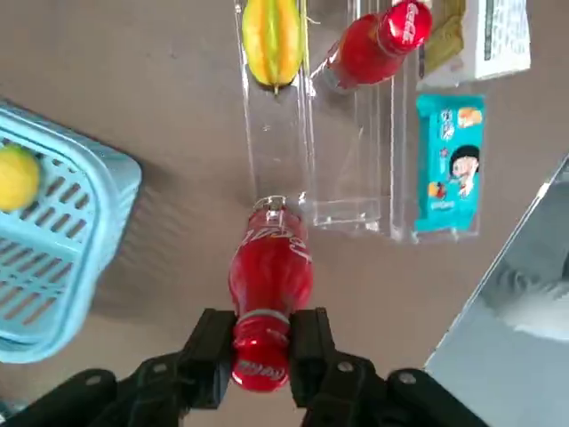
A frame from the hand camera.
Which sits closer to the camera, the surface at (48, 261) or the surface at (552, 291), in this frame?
the surface at (48, 261)
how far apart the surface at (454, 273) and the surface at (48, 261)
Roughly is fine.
586 millimetres
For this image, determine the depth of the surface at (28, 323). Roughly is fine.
366 millimetres
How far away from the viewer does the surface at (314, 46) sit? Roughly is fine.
438 millimetres
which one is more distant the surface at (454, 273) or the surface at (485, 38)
the surface at (454, 273)
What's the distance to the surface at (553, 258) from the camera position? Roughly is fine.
960 millimetres
